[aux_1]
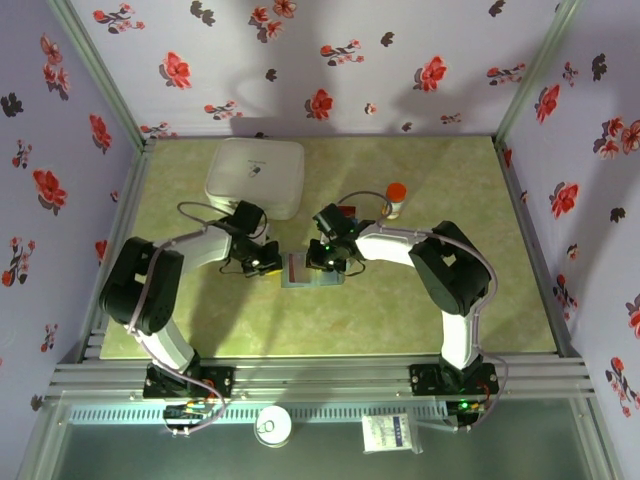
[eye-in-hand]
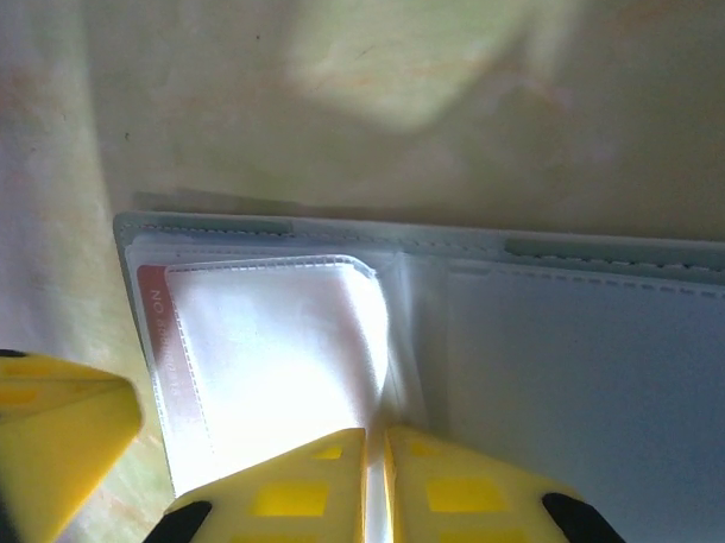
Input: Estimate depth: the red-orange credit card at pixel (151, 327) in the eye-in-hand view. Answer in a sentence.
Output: The depth of the red-orange credit card at pixel (151, 327) in the eye-in-hand view is 4.3in.
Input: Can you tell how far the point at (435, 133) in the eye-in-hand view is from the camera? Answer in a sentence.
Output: The image puts the point at (435, 133) in the eye-in-hand view at a depth of 3.0in.
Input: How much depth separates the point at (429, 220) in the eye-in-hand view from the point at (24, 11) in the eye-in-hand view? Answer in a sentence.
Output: How much farther the point at (24, 11) in the eye-in-hand view is than the point at (429, 220) in the eye-in-hand view from the camera: 1.8in.
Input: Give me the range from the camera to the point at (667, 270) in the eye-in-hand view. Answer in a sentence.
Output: The z-distance from the camera to the point at (667, 270) in the eye-in-hand view is 2.4in.
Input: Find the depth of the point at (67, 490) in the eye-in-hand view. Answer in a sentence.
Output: The range from the camera to the point at (67, 490) in the eye-in-hand view is 4.4in.
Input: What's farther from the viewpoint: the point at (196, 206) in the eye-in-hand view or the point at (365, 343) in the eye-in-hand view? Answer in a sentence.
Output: Checking the point at (196, 206) in the eye-in-hand view against the point at (365, 343) in the eye-in-hand view, the farther from the camera turns out to be the point at (196, 206) in the eye-in-hand view.
